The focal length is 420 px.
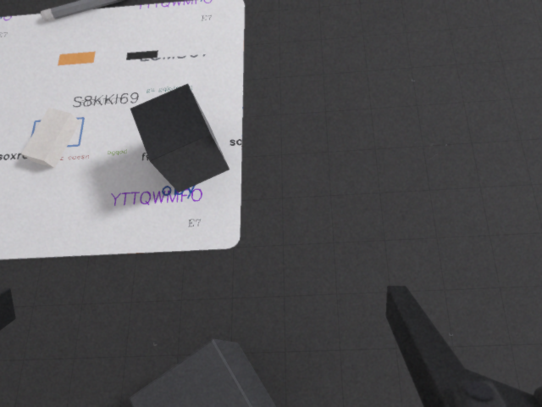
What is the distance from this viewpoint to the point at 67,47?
0.413 m

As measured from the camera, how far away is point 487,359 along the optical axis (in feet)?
0.894

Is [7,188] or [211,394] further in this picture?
[7,188]

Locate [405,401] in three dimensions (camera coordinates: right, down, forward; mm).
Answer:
(88, 130, 271)

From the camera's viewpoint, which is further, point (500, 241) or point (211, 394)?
point (500, 241)

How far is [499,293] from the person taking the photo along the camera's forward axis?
28.6 cm

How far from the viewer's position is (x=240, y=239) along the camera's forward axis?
325mm

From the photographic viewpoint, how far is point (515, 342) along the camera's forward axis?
274mm

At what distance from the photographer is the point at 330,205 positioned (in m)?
0.325

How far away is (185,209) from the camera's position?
13.32 inches

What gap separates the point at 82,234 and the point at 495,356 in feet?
1.042

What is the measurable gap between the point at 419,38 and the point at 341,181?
0.155 metres

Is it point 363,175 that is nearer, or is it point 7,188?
point 363,175

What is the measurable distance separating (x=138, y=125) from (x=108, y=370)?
0.175m

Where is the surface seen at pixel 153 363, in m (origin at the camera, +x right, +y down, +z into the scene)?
(-0.083, 0.113, 0.302)

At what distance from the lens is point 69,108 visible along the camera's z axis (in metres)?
0.388

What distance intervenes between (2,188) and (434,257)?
35.5cm
